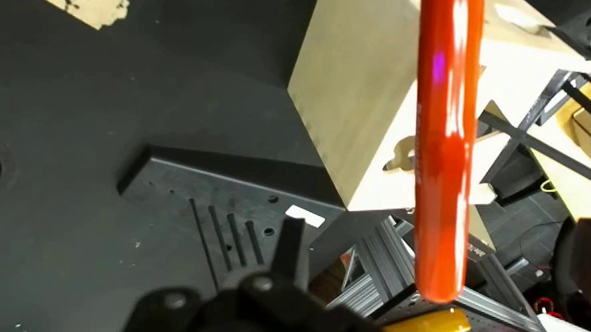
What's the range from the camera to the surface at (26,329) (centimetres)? 56.4 centimetres
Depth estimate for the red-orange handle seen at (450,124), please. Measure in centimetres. 14.0 centimetres
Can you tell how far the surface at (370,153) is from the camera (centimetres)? 31.4 centimetres
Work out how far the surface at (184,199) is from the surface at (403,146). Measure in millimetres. 216 millimetres
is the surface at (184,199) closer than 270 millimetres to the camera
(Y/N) N
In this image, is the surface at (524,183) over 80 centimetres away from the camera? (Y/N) Y
